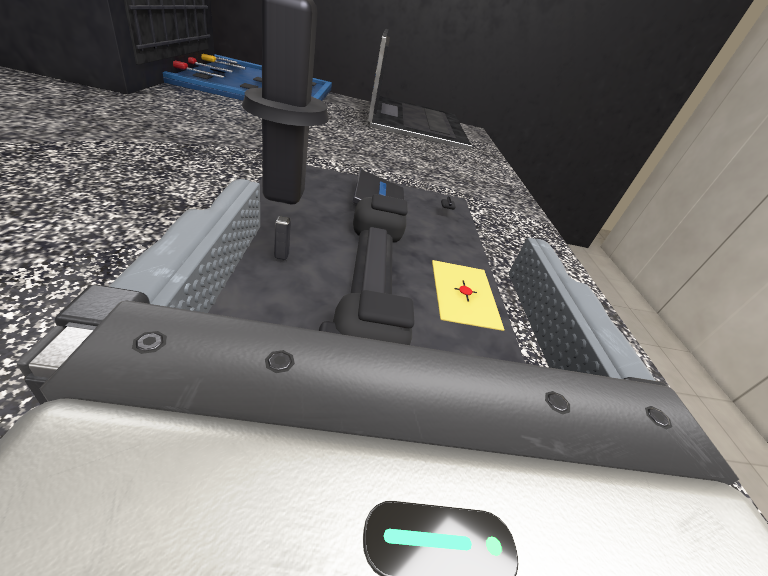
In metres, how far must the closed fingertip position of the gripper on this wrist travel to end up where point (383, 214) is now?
0.42

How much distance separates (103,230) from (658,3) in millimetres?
2520

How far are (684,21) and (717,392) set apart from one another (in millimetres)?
1836

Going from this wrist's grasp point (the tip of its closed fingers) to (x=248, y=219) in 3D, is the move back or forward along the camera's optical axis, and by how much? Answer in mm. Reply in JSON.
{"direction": "back", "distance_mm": 19}

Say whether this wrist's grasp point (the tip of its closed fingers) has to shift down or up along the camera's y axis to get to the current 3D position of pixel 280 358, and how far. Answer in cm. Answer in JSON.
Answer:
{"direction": "down", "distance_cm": 3.6}

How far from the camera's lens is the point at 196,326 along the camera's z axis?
6.2 cm

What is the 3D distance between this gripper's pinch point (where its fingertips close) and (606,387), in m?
0.10

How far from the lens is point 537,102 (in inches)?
79.99

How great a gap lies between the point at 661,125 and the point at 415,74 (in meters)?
1.48

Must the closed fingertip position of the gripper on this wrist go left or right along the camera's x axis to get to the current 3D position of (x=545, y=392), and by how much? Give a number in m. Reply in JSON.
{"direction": "right", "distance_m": 0.026}

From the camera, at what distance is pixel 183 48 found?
3.607ft

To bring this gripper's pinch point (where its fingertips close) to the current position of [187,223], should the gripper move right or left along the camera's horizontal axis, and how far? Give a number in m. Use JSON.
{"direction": "left", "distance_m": 0.063}

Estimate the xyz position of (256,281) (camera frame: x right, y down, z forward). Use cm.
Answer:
(-16.2, -0.8, 45.2)

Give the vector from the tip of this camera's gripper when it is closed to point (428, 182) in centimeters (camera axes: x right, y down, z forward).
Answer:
(10.4, -23.2, 71.2)

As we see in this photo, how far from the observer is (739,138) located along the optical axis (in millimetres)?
1812

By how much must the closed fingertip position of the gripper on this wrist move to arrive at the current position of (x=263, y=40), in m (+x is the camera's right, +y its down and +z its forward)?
(-0.115, -0.203, 0.175)

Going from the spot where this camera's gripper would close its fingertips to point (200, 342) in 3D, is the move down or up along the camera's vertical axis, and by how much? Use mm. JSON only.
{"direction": "down", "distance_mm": 33}

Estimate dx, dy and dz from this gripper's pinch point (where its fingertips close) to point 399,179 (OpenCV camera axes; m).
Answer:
(0.032, -0.232, 0.688)

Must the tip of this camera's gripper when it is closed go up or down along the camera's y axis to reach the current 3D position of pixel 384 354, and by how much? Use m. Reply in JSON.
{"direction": "down", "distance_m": 0.036}

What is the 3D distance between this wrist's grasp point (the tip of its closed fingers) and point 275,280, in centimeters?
34.3
